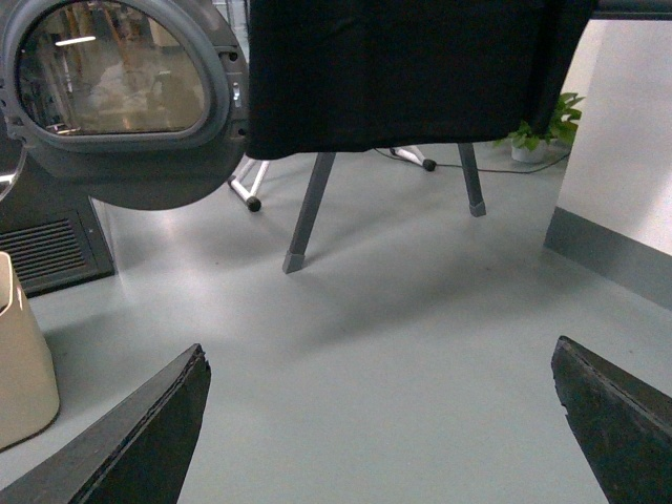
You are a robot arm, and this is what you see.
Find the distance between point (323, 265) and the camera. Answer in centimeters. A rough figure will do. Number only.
115
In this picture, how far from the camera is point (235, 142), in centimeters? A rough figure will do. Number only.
74
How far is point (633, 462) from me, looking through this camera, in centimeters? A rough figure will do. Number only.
8
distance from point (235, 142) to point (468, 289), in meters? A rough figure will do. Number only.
0.65
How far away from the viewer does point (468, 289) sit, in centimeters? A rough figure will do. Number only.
104
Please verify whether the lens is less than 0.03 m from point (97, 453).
No
